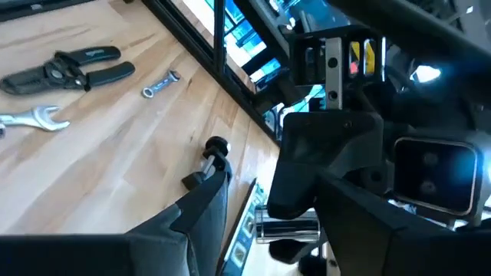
the wrench at column 173, row 77 distance (gripper tips) (cm)	39.1
